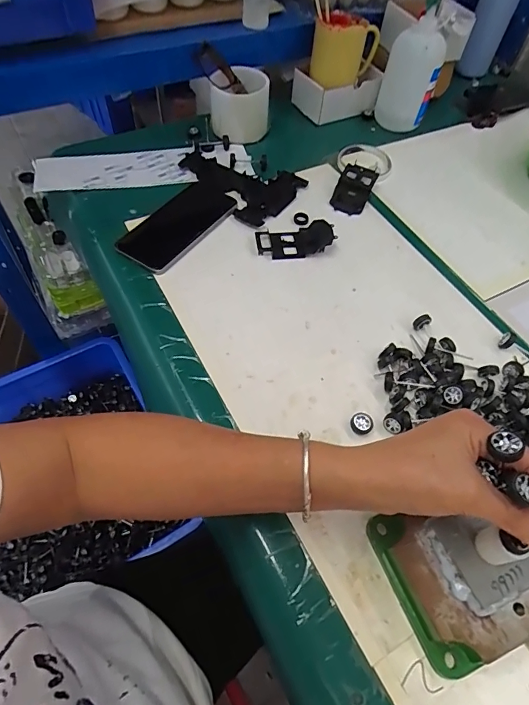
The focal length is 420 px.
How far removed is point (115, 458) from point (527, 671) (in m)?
0.336

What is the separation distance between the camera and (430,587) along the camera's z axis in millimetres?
309

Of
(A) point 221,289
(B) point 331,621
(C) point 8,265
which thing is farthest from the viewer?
(C) point 8,265

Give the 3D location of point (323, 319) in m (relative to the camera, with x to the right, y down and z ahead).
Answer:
(0.066, -0.037, 0.473)

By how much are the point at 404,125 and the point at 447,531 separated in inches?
24.87

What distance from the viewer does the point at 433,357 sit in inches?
17.37

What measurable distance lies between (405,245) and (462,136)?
0.314m

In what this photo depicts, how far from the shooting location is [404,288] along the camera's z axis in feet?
1.660

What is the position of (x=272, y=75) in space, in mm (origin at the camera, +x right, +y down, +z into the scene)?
(13, -447, 686)

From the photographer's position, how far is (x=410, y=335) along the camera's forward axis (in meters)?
0.471

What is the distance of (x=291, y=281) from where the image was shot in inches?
19.79

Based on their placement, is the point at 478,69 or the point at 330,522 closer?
the point at 330,522

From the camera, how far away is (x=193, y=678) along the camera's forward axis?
0.418 meters

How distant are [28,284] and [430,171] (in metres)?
0.726

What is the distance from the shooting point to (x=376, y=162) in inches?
24.52

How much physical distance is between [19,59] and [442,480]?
2.036 ft

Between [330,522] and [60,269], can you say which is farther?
[60,269]

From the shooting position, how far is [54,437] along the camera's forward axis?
293 mm

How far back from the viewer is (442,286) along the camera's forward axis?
0.515m

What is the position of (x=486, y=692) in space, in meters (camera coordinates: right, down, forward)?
(0.157, 0.241, 0.301)

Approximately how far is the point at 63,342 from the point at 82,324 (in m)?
0.093

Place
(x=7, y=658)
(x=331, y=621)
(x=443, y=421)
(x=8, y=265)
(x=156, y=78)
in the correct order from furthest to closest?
(x=8, y=265), (x=156, y=78), (x=331, y=621), (x=443, y=421), (x=7, y=658)

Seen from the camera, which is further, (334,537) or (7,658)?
(334,537)
